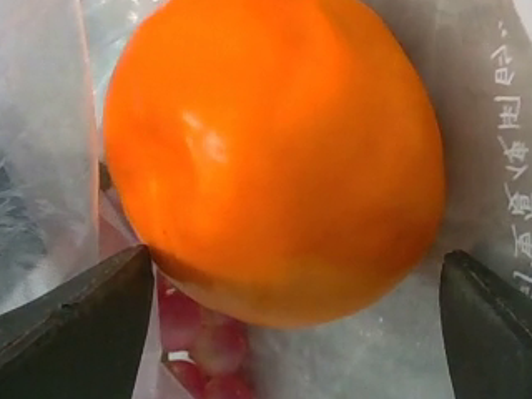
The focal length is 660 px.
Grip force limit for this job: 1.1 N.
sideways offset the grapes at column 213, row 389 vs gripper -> 29 millimetres left or so.
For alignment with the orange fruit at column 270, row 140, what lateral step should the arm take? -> Just about 3 millimetres left.
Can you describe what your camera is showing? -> A large, shiny orange fruit sits between two dark gripper fingers, with small red fruits below it and translucent plastic with white writing around it.
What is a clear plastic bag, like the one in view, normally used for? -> Holding and carrying items.
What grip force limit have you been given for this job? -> The grip force limit for this job is 1.1 N.
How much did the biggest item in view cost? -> Can't tell from the photo.
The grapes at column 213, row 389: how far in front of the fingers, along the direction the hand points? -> 7 millimetres ahead.
